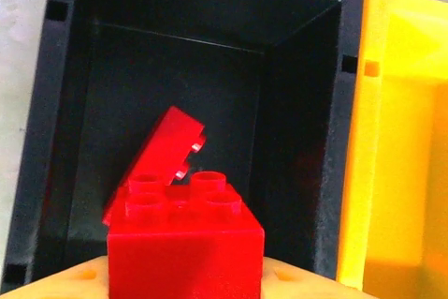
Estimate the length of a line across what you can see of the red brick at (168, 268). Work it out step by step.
True span ≈ 2.9 cm
Edge pixels: (109, 268), (261, 268)
Span in pixels = 261 - 109 = 152 px
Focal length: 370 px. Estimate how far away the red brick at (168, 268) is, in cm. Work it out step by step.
Distance = focal length * true span / span in pixels = 370 * 2.9 / 152 = 7.1 cm
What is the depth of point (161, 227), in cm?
7.0
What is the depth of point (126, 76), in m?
0.205
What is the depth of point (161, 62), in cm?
20.8
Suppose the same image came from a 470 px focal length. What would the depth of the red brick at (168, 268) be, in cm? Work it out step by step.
Distance = focal length * true span / span in pixels = 470 * 2.9 / 152 = 9.0 cm
